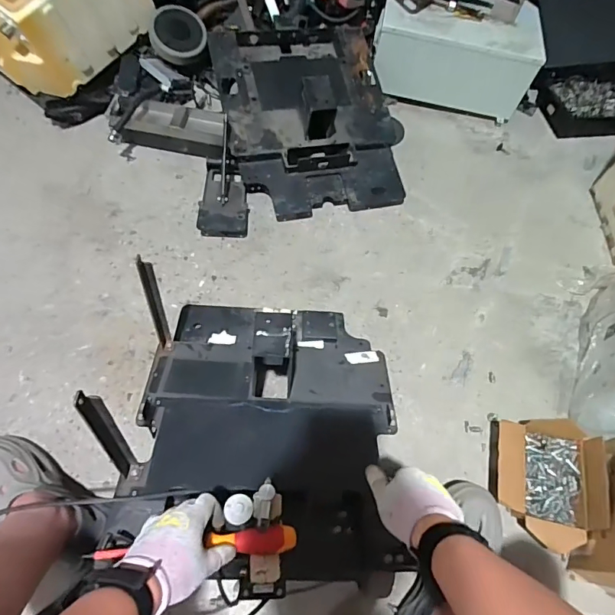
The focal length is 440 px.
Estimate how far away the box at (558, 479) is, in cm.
80.9
